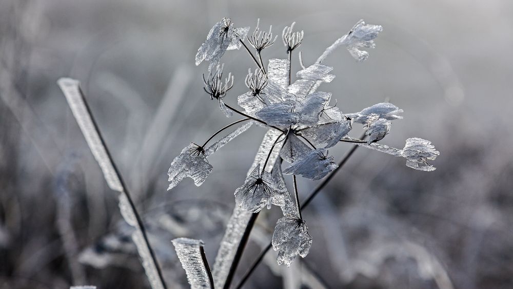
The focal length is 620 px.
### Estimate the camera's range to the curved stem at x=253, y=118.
About 24.4 cm.

